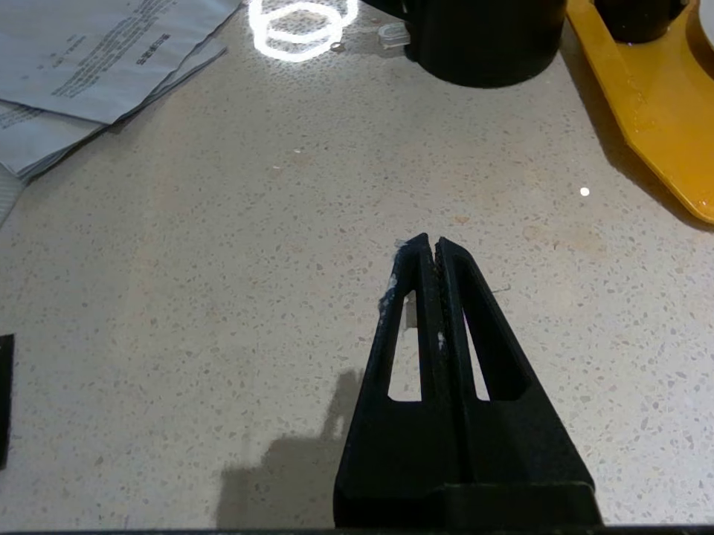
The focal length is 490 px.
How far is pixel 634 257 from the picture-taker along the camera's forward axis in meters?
0.310

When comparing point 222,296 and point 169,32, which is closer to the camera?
point 222,296

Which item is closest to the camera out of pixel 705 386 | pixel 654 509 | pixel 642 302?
pixel 654 509

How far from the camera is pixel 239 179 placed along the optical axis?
0.379 meters

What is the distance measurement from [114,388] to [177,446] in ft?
0.191

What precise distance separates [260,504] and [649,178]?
34.1cm

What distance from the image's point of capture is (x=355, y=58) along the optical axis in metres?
0.439

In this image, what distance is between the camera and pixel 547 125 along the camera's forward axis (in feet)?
1.236

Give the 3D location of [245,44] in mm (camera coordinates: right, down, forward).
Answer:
(-105, -212, 463)

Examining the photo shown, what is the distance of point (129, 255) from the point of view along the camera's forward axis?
13.89 inches

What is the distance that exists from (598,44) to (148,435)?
1.425ft

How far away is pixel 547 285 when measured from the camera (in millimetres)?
306

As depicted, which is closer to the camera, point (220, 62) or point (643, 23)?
point (643, 23)

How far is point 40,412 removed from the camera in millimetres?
302

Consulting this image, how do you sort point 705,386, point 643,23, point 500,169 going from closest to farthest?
1. point 705,386
2. point 500,169
3. point 643,23

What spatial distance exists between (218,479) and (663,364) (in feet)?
0.876

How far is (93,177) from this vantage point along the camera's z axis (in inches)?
15.53

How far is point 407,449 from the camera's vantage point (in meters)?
0.071

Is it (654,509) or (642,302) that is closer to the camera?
(654,509)

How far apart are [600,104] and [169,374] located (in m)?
0.382

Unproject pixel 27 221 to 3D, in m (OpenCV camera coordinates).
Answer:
(-0.251, -0.035, 0.380)

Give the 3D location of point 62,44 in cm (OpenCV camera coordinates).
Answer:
(-28.6, -21.7, 48.3)

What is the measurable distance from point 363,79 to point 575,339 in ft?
0.923
